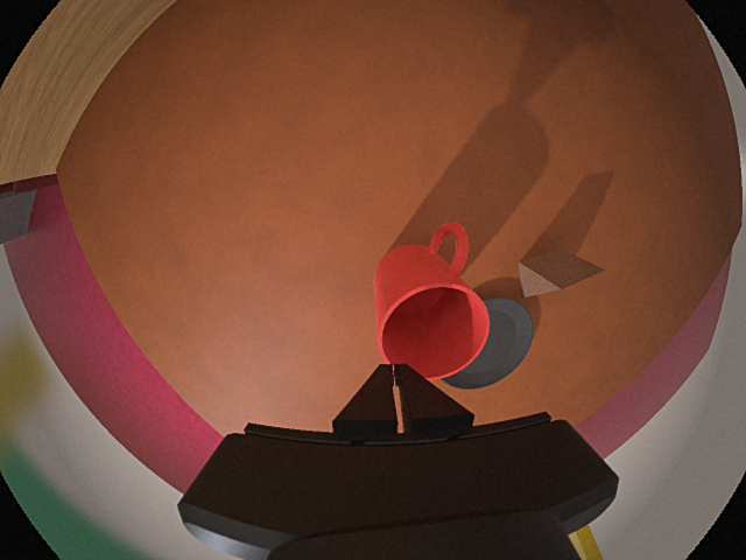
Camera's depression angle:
69°
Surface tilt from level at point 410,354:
90°
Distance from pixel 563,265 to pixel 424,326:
6.9 in
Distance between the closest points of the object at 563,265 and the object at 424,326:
3.7 in
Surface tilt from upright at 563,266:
0°
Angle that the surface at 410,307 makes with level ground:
2°
